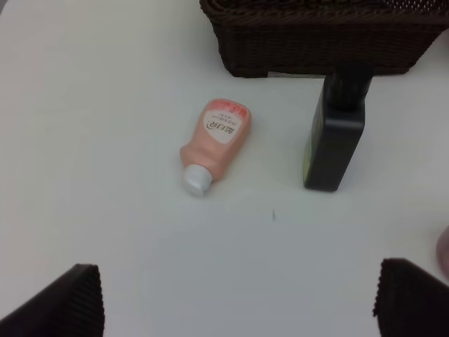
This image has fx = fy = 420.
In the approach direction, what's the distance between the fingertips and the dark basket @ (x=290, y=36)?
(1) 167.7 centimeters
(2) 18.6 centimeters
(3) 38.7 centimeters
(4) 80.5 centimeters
3
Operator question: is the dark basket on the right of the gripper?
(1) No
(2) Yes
2
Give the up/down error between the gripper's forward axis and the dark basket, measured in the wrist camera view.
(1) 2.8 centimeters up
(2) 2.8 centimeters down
1
